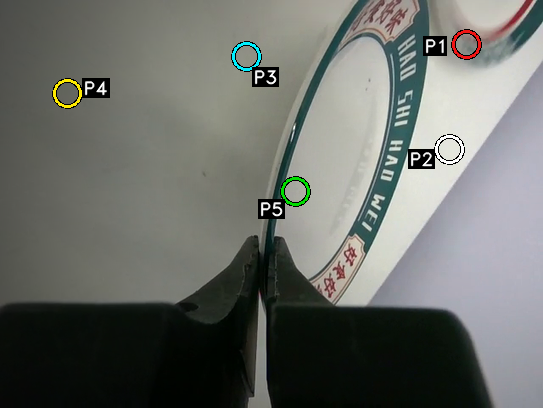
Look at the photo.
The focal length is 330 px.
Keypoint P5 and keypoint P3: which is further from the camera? keypoint P5
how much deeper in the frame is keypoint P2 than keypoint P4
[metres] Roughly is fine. 0.20 metres
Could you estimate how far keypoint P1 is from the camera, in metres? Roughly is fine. 0.28 metres
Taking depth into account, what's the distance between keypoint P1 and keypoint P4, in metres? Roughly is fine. 0.30 metres
